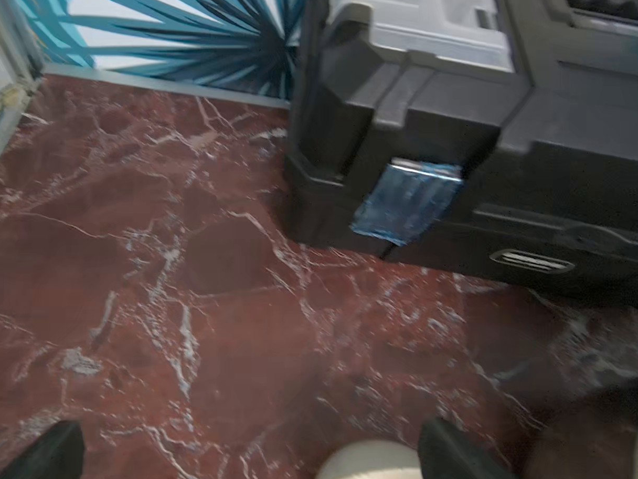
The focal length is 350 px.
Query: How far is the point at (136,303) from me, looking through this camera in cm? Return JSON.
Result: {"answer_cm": 27.8}
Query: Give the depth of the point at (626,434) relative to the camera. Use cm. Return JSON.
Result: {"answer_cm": 22.6}
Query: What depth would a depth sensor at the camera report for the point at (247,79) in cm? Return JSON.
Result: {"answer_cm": 42.5}
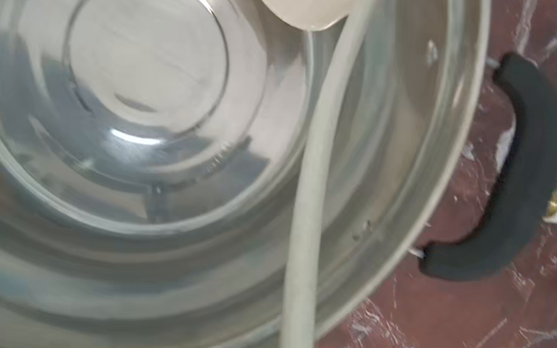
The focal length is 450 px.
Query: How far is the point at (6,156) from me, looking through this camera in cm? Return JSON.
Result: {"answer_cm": 24.7}
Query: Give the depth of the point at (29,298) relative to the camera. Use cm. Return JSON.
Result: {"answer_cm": 18.3}
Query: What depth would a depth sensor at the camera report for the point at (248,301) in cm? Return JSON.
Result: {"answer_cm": 18.4}
